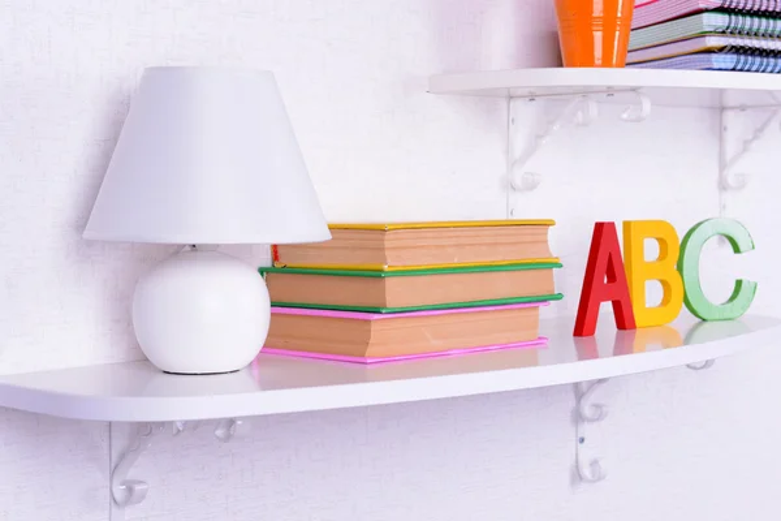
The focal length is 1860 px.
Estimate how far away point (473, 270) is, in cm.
155.7
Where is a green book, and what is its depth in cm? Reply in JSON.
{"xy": [411, 288], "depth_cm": 150.9}
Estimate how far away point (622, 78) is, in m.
1.606
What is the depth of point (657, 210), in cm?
193.9
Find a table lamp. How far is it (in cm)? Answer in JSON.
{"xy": [203, 205], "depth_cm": 136.2}
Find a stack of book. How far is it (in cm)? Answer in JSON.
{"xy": [410, 291], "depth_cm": 150.8}
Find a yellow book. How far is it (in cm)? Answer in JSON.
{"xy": [422, 245], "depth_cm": 152.0}
